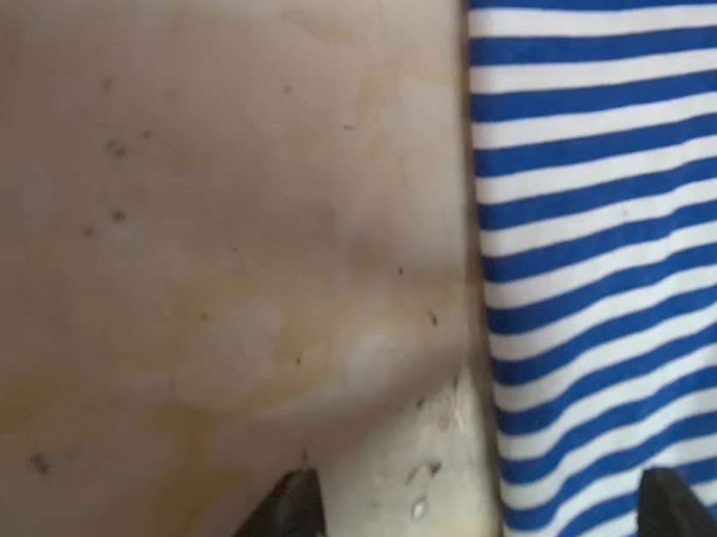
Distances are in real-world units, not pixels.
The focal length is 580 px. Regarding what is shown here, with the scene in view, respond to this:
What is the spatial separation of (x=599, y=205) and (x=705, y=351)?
5.0cm

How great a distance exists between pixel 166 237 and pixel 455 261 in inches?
1.95

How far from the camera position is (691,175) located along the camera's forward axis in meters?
0.120

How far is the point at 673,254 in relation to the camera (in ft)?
0.403

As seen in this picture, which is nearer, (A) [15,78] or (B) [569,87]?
(A) [15,78]

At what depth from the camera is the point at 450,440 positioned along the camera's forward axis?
118mm

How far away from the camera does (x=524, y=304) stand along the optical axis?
11.2cm

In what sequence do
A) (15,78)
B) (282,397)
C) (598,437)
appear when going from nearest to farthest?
(15,78) < (282,397) < (598,437)

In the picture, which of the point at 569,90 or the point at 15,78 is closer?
the point at 15,78

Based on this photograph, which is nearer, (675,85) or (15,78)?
(15,78)

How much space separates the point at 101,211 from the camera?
0.090 meters

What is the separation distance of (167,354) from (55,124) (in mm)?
35

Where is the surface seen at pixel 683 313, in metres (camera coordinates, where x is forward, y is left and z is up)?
(0.127, -0.077, -0.010)

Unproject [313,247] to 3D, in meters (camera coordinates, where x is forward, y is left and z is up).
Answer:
(0.101, 0.006, 0.004)

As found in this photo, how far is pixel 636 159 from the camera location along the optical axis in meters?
0.114

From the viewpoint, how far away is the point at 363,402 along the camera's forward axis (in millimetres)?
110

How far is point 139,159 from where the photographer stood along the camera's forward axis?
0.296 ft

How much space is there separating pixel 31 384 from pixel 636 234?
10.8 centimetres

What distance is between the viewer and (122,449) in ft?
0.323

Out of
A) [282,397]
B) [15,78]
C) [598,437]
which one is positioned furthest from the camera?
[598,437]

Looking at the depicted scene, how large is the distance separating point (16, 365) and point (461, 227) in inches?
2.74

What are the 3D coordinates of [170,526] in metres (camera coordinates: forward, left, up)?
(0.103, 0.027, -0.036)

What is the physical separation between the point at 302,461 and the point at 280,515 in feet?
0.062
